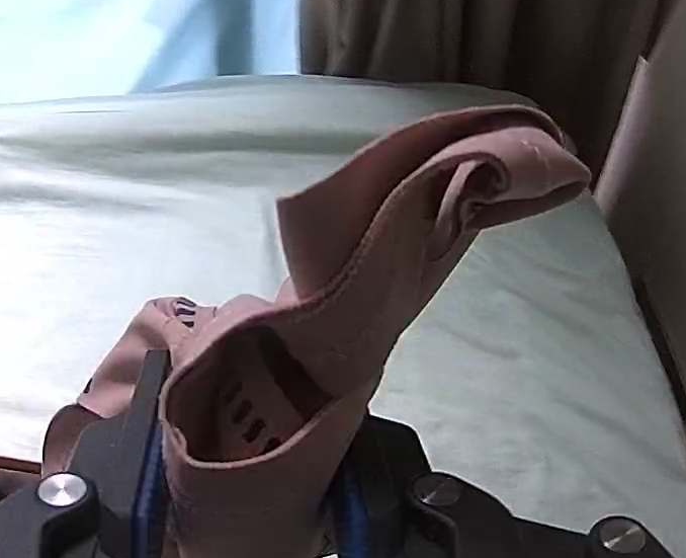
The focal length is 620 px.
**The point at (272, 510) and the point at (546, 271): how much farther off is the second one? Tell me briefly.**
Just about 58.1 centimeters.

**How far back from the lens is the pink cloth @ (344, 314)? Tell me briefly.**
Depth: 8.8 centimeters.

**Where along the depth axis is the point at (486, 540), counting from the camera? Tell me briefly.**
Somewhere near 7.3 centimeters.

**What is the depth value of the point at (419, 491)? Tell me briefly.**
Depth: 8.4 centimeters.

